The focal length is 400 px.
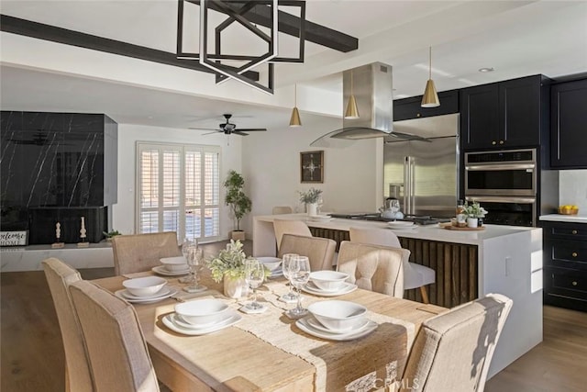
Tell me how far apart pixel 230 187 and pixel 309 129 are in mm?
2599

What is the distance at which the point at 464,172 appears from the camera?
198 inches

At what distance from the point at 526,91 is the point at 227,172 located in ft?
21.4

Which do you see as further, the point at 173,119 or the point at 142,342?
the point at 173,119

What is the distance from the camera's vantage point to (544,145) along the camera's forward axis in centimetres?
441

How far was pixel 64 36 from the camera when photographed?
329 cm

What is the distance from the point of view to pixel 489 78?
181 inches

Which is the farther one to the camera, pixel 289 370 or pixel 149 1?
pixel 149 1

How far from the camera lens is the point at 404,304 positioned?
5.62 ft

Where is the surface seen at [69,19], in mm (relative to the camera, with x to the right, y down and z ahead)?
(-1745, -1371, 3078)

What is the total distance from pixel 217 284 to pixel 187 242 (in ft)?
0.86

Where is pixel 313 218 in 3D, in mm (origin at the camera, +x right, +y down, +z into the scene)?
(201, 234, 4039)

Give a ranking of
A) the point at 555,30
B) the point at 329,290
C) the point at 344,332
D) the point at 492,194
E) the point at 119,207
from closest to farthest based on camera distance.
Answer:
the point at 344,332 → the point at 329,290 → the point at 555,30 → the point at 492,194 → the point at 119,207

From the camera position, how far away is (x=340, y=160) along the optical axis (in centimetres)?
711

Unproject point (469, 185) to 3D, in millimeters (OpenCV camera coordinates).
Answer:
(2210, -127, 4977)

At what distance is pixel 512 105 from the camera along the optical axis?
15.0ft

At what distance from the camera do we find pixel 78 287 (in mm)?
1255

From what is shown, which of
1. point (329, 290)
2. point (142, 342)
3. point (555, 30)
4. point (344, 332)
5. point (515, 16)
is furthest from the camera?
point (555, 30)

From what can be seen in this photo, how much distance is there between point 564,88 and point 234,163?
6810 mm

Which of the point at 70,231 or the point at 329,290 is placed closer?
the point at 329,290

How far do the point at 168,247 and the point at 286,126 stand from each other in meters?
5.59

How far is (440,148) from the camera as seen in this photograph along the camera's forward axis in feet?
17.1

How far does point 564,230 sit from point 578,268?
0.40m
